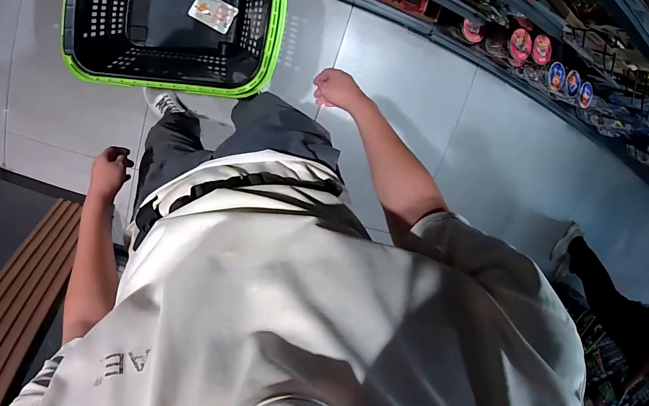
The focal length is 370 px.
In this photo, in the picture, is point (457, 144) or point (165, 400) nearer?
point (165, 400)

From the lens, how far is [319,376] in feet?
0.625

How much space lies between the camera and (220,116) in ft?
4.015

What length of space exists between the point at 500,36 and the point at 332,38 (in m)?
0.586

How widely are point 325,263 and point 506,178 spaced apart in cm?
165.8

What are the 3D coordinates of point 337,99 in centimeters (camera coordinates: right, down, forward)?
(2.5, -16.9, 59.9)

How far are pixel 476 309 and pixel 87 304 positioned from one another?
1.247ft

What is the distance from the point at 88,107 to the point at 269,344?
4.157 feet

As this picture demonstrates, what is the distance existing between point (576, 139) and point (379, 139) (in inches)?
70.65

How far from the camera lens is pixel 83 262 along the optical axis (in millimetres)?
388

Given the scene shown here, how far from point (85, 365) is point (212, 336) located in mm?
91

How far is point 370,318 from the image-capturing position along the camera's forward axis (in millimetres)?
224

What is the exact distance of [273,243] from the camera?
293 millimetres

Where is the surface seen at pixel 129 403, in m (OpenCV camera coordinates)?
(-0.102, 0.120, 0.170)

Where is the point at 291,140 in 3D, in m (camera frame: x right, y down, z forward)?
(-0.048, -0.092, 0.540)

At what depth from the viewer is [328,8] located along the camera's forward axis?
115.1cm

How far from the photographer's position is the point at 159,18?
0.993m

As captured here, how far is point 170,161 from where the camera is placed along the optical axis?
0.580 m

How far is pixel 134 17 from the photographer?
0.955 m
